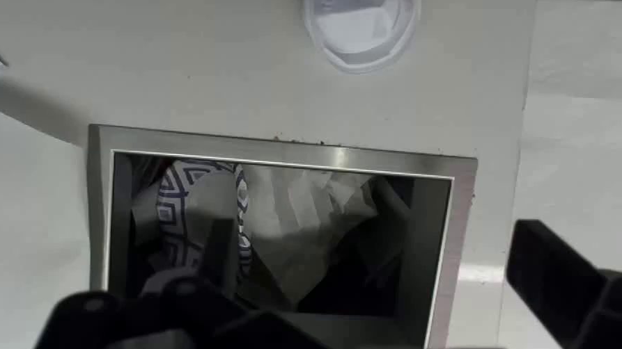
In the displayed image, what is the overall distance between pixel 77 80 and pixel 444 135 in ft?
0.88

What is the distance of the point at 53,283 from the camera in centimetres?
34.8

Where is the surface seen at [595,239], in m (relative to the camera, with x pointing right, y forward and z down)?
(0.228, 0.429, 0.053)

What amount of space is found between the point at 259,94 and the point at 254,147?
3.8 centimetres

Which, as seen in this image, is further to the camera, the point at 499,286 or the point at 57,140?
the point at 499,286

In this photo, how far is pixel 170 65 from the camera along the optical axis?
35.3 centimetres

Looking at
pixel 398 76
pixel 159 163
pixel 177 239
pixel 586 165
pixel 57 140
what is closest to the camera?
pixel 57 140

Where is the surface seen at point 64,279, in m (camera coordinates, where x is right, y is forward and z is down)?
(-0.174, 0.349, 0.075)

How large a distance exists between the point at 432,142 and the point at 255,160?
0.13 meters

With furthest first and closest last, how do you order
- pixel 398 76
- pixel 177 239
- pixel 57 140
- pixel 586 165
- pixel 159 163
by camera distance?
pixel 177 239, pixel 159 163, pixel 586 165, pixel 398 76, pixel 57 140

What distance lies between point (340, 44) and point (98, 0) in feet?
0.55

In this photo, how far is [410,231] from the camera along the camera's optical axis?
45.7 cm

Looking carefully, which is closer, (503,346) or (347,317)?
(503,346)

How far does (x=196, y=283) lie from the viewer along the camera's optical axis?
11.4 cm

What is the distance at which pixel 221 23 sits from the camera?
353mm

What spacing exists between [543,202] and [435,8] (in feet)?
0.57

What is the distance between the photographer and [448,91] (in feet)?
1.27

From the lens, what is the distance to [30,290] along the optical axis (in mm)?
348

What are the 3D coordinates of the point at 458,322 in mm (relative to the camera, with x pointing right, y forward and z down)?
(120, 425, 121)

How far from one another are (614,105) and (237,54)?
0.29 m

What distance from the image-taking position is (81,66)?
0.34 meters

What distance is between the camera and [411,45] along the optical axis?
37.8 centimetres
